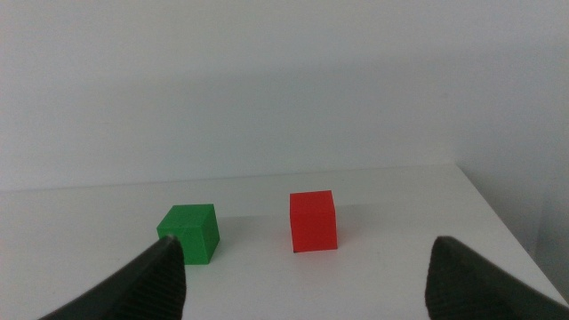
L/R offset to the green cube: 11.1 centimeters to the left
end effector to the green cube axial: 28.9 centimeters
